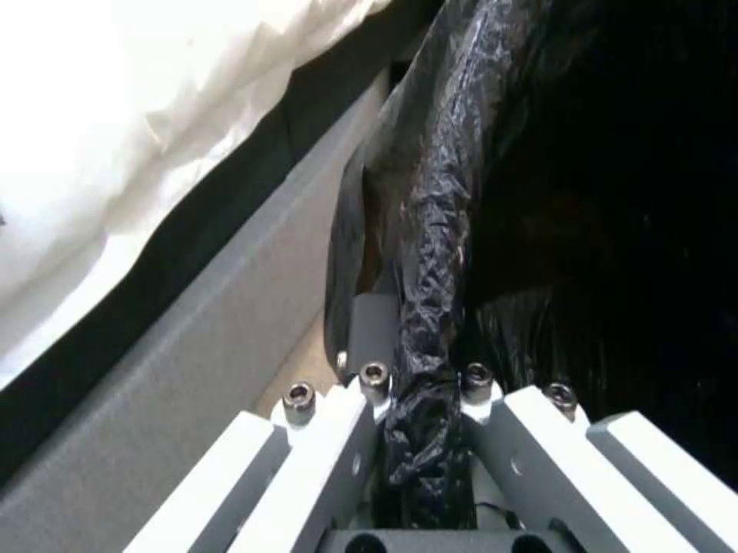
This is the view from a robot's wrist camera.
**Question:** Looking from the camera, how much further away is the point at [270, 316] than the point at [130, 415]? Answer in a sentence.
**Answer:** The offset in depth of the point at [270, 316] relative to the point at [130, 415] is 17.3 centimetres.

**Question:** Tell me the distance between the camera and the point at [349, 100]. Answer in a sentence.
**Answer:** The image puts the point at [349, 100] at a depth of 72.6 centimetres.

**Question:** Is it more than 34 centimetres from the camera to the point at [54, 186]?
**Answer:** No

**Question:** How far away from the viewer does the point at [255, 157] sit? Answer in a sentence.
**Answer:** In camera coordinates, the point at [255, 157] has a depth of 49.0 centimetres.

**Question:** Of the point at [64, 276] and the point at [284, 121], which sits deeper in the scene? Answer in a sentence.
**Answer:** In this photo, of the point at [64, 276] and the point at [284, 121], the more distant one is the point at [284, 121].

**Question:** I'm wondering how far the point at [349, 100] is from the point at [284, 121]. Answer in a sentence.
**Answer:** The distance from the point at [284, 121] to the point at [349, 100] is 22.3 centimetres.

